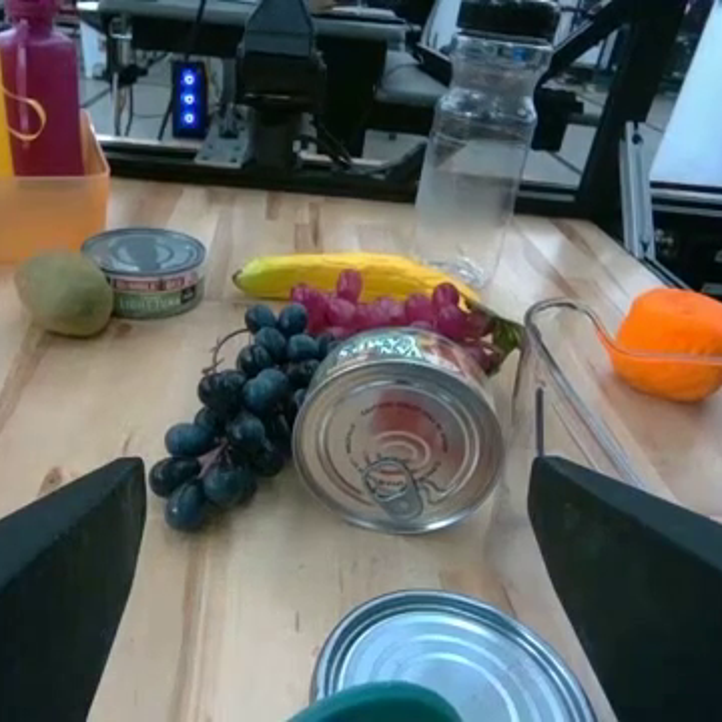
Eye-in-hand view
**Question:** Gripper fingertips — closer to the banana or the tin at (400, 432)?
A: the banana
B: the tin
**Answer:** B

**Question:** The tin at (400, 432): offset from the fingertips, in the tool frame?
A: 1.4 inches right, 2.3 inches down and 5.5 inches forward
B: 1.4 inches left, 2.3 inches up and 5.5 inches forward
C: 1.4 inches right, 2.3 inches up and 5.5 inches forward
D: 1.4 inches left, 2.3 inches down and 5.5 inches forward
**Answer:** A

